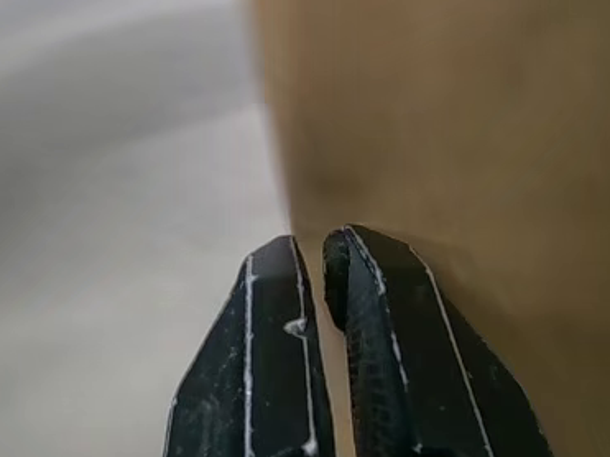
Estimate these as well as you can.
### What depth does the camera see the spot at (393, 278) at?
around 0.079 metres

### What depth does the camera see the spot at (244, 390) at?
around 0.065 metres

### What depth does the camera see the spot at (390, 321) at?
around 0.072 metres

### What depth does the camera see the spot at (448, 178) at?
around 0.083 metres

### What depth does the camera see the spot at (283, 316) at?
around 0.074 metres

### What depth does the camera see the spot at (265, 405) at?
around 0.063 metres

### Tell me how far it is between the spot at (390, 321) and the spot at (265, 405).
around 0.017 metres

